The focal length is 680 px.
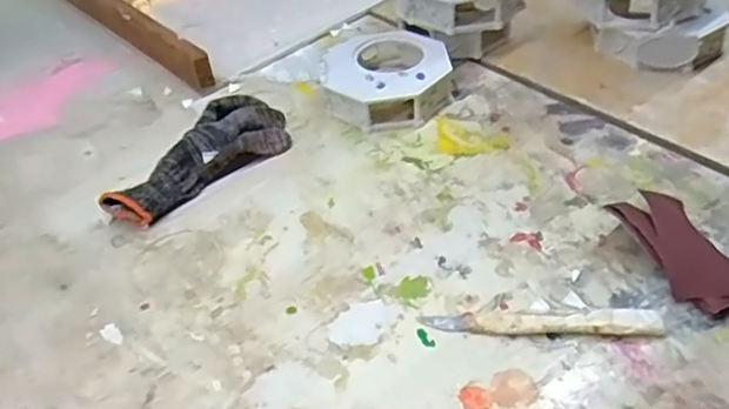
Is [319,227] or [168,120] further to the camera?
[168,120]

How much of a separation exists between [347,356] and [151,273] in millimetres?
167

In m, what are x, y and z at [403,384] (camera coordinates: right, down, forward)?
(0.024, 0.109, 0.410)

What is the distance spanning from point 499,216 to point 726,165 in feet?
0.603

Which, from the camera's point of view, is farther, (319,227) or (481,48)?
(481,48)

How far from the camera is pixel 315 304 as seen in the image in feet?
1.517

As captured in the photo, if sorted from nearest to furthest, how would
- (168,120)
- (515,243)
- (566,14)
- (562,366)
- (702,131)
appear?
(562,366)
(515,243)
(702,131)
(168,120)
(566,14)

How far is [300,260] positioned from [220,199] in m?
0.100

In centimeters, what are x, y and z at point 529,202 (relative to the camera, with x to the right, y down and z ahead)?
(12.7, -0.1, 52.1)

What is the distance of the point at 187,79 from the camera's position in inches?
26.43

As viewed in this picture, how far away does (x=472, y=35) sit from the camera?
2.179 ft

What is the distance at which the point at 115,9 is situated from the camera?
0.744 m

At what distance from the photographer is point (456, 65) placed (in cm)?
67.9

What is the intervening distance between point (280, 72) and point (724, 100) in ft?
1.357

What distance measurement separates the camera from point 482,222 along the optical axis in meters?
0.508

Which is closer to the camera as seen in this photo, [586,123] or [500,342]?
[500,342]

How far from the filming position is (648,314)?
1.389ft

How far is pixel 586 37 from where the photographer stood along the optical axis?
691 millimetres

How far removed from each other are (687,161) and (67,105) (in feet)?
1.885

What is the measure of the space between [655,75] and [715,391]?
33.3 centimetres

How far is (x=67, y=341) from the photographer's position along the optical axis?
45.4 cm

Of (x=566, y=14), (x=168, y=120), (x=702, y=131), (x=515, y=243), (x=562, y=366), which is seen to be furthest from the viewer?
(x=566, y=14)

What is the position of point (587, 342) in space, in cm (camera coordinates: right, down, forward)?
(13.8, 8.5, 42.0)
